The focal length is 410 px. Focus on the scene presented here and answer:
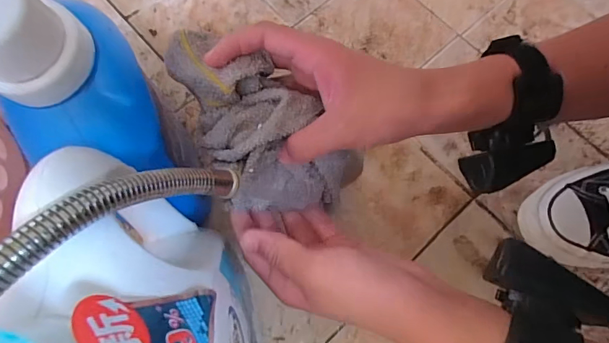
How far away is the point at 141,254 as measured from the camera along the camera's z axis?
0.177 metres

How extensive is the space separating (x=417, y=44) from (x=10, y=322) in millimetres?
485

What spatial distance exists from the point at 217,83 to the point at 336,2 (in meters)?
0.320

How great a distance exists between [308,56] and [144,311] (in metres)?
0.170

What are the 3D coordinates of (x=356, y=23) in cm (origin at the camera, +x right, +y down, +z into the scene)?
(6.5, -18.7, 51.5)

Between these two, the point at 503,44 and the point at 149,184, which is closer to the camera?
the point at 149,184

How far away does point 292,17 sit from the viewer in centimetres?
51.5

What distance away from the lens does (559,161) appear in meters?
0.457

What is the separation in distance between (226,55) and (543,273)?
0.788 feet

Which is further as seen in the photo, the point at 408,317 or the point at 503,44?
the point at 503,44

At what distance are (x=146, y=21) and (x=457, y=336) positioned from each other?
48.8cm

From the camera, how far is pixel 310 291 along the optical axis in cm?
24.6

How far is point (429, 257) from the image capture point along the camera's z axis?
42.3cm

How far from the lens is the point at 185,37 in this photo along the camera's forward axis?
0.953 ft

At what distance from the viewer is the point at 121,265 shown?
166mm

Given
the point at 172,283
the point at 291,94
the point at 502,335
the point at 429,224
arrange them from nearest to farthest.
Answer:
the point at 172,283 → the point at 502,335 → the point at 291,94 → the point at 429,224

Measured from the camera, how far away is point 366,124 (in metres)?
0.248

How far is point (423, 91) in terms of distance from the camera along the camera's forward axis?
0.837 feet

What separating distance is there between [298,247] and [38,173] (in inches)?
5.52

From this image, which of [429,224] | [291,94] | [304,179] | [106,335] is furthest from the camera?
[429,224]

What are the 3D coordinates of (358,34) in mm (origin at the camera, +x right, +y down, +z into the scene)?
(67, -171, 510)

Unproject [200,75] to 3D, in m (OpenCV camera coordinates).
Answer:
(-0.070, -0.065, 0.274)

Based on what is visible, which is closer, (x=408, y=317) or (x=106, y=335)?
(x=106, y=335)
